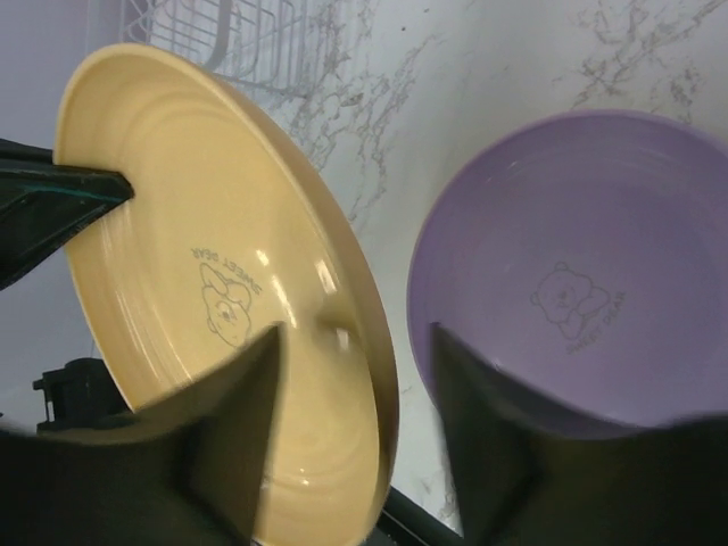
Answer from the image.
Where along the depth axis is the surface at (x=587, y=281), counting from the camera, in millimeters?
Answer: around 260 millimeters
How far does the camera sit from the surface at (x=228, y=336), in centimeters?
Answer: around 19.7 centimeters
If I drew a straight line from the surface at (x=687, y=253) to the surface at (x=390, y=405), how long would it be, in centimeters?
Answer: around 20.4 centimeters
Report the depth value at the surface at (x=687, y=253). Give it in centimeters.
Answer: around 22.9 centimeters
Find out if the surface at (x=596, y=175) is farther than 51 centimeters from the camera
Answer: nope
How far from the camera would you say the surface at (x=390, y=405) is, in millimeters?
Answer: around 115 millimeters
